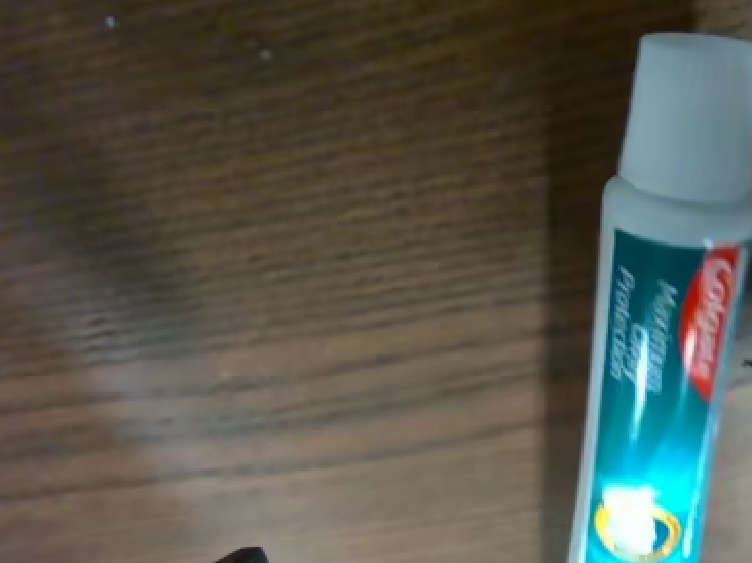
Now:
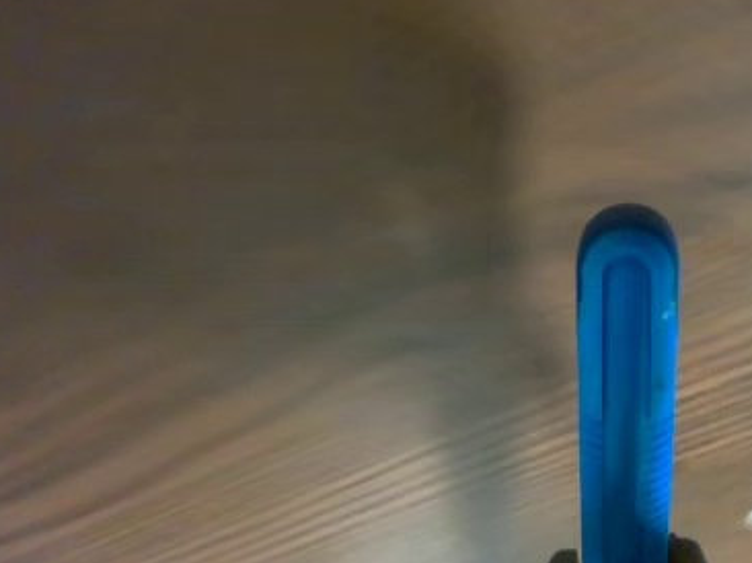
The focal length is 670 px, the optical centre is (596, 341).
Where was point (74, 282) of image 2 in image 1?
[527, 232]
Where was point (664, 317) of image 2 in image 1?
moved
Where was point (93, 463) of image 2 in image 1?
[404, 412]
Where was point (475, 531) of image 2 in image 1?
out of view
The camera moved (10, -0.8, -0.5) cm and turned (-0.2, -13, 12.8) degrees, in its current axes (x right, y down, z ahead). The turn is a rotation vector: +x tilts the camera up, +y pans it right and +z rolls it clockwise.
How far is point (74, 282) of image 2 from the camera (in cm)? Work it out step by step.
Same point in image 1: (527, 232)
Lens distortion: small
With the camera's turn undone = (527, 232) rotated by (0.2, 13, -12.8) degrees = (656, 231)
Disparity in x = 656 - 74 = 582 px
Pixels from centre = 656 - 596 = 60 px
Depth = (focal length × move right - pixels from centre × move ahead) / disparity = (670 × 10 - 60 × (-0.5)) / 582 = (6700 - (-30)) / 582 = 6730 / 582 = 11.6 cm
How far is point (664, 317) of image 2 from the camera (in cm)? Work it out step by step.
Same point in image 1: it moved, so can't triangulate
Estimated depth ≈ 6.9 cm
